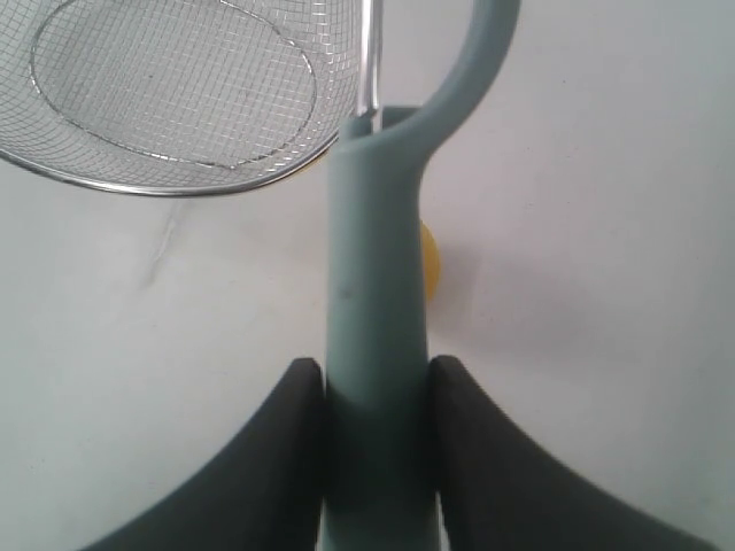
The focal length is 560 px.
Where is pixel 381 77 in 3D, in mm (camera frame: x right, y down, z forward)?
(10, -121, 398)

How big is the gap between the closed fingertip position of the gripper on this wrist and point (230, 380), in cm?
25.0

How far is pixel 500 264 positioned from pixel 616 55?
171 millimetres

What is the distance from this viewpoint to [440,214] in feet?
1.217

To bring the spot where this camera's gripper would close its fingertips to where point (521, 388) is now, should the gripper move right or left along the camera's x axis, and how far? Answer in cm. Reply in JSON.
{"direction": "right", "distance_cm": 9.1}

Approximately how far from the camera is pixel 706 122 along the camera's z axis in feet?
1.232

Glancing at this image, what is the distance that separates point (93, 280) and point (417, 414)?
1.063ft

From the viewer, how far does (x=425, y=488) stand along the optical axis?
0.350 ft

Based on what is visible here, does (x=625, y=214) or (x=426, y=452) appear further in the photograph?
(x=625, y=214)

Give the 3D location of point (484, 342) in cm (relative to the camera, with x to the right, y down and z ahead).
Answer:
(7.2, 5.7, 34.7)

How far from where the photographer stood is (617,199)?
1.201 feet

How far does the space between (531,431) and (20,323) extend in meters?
0.325

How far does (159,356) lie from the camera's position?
356mm

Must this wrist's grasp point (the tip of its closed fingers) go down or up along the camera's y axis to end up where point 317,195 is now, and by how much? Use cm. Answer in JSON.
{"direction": "up", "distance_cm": 7.0}

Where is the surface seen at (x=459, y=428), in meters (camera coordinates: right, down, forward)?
(0.014, 0.028, 0.088)

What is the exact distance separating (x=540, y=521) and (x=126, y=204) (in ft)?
1.230

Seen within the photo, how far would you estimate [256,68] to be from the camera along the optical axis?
1.329 feet

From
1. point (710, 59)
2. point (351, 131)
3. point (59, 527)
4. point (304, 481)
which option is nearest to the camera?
point (304, 481)

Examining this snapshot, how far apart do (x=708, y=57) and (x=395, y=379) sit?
39.2 cm

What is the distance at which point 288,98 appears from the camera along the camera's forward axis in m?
0.396

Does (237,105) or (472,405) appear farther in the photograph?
(237,105)

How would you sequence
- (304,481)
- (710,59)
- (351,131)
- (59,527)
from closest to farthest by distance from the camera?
(304,481) < (351,131) < (59,527) < (710,59)

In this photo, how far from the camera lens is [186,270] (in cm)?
37.1

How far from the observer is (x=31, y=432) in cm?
34.7

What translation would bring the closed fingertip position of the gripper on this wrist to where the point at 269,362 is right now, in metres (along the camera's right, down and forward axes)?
(-0.062, 0.036, 0.231)

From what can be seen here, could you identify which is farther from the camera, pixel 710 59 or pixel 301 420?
pixel 710 59

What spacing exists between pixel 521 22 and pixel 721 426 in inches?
11.39
